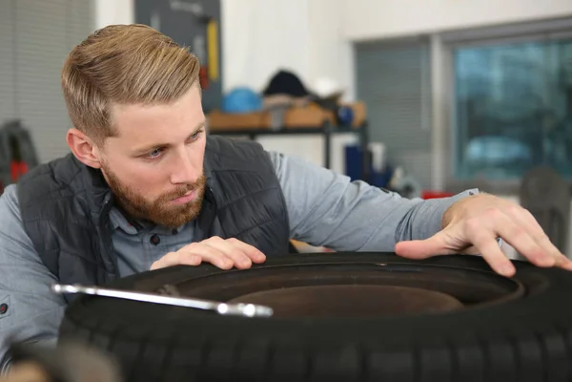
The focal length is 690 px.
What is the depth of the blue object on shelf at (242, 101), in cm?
385.4
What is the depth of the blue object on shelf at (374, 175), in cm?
435.9
